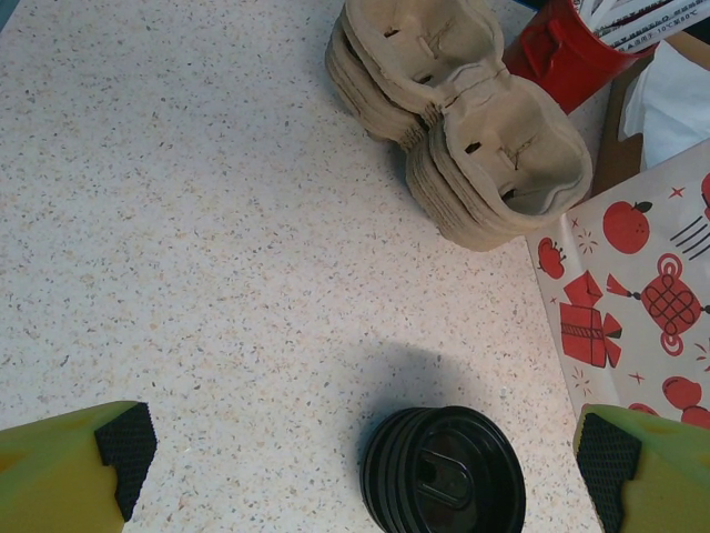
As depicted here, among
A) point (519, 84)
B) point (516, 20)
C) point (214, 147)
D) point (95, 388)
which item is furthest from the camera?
point (516, 20)

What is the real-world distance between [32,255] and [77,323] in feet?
0.185

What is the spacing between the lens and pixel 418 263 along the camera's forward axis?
36.8 cm

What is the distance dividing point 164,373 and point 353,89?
245mm

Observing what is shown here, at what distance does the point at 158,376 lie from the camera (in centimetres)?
29.5

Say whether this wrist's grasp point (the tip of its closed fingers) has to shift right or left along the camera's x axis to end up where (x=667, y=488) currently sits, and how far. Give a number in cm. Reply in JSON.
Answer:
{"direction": "right", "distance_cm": 4.7}

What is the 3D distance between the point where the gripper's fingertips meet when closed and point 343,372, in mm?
241

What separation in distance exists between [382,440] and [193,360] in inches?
5.60

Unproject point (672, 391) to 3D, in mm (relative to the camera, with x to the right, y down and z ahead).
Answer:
(208, 82, 279)

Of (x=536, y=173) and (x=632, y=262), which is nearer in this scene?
(x=632, y=262)

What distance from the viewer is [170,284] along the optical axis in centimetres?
31.2

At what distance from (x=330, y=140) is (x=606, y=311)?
10.23 inches

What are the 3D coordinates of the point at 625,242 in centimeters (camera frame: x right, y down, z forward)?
(18.9, -1.6, 30.0)

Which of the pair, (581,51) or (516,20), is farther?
(516,20)

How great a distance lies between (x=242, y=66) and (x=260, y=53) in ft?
0.069

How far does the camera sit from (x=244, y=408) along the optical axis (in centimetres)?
30.5

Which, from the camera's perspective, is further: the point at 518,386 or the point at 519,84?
the point at 518,386

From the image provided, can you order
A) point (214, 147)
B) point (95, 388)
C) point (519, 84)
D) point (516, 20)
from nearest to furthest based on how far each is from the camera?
point (95, 388), point (519, 84), point (214, 147), point (516, 20)

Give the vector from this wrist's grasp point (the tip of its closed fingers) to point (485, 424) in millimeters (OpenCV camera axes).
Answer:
(86, 72, 195)

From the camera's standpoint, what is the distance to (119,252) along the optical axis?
0.308 meters

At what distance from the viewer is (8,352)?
0.276 meters

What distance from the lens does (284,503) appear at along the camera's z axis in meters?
0.297

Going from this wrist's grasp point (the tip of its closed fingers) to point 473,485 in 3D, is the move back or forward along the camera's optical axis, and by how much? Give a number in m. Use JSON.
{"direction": "forward", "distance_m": 0.191}

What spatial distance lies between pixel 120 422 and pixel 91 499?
0.013 m

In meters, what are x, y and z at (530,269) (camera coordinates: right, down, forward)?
(0.162, 0.003, 0.396)

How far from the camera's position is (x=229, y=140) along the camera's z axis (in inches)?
13.77

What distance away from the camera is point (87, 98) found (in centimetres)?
32.8
